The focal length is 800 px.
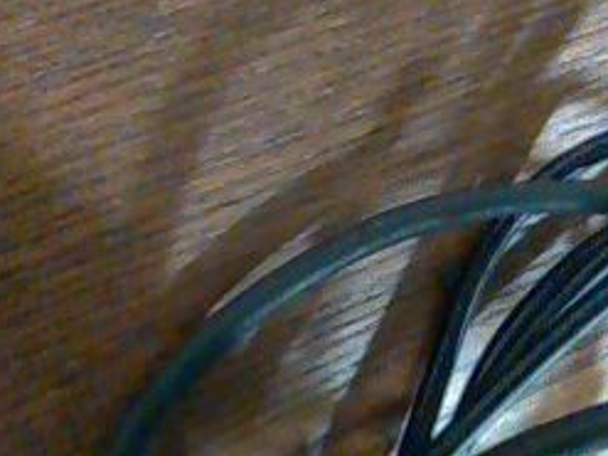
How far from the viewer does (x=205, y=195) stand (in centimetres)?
8.9

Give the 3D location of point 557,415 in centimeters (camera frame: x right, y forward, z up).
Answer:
(3.8, 11.6, -2.8)

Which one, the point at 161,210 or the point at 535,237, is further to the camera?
the point at 535,237

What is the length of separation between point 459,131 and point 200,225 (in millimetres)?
35

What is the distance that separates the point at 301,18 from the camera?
0.297 ft

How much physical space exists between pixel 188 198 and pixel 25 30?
0.076 feet

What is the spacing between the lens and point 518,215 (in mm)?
99

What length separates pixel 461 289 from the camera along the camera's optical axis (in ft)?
0.34

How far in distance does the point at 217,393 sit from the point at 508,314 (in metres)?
0.04

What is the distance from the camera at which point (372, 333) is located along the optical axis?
101mm

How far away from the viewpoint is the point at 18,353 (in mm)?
84

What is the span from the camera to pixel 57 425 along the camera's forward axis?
0.09 metres

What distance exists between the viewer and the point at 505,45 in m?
0.10

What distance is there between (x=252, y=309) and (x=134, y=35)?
32mm

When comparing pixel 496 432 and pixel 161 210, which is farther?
pixel 496 432

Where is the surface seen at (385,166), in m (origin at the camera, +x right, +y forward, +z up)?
(0.010, 0.098, 0.007)

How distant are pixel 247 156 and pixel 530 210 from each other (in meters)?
0.04

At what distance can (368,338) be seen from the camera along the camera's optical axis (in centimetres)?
10.1

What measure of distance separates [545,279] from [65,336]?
0.198ft

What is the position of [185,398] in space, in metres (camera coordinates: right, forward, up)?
(-0.014, 0.092, -0.020)
